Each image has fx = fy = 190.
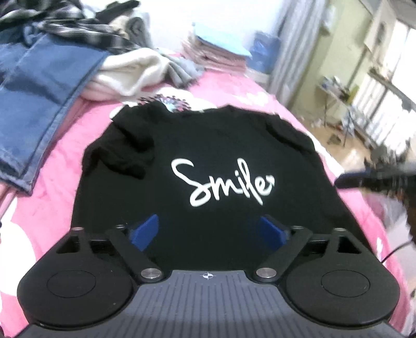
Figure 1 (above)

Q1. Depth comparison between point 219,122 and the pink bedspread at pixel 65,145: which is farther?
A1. Point 219,122.

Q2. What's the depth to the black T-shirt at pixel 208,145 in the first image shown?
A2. 35.1 centimetres.

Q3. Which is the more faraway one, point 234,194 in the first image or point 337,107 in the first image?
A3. Point 337,107 in the first image.

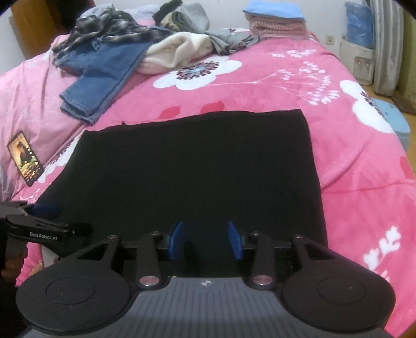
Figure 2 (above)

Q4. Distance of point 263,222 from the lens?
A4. 18.3 centimetres.

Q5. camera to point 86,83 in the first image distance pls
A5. 29.1 centimetres.

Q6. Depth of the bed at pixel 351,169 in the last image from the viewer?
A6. 19.1 centimetres.

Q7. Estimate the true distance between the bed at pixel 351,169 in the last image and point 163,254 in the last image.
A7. 23.0 centimetres.

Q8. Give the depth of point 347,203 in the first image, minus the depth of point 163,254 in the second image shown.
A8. 25.0 centimetres.

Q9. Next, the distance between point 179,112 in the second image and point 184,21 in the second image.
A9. 45.7 centimetres.

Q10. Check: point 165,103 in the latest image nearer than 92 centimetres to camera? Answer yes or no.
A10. Yes.

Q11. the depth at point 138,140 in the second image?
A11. 33.3 centimetres.

